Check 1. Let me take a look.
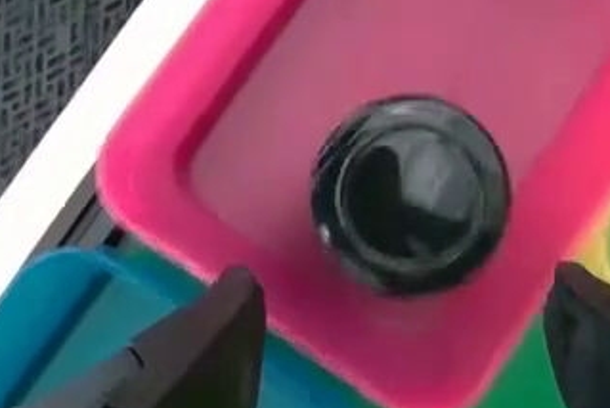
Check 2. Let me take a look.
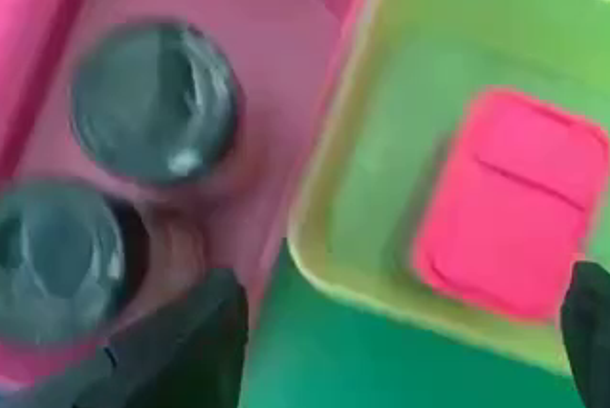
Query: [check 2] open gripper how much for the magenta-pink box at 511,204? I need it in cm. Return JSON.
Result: {"result_cm": 4.8}
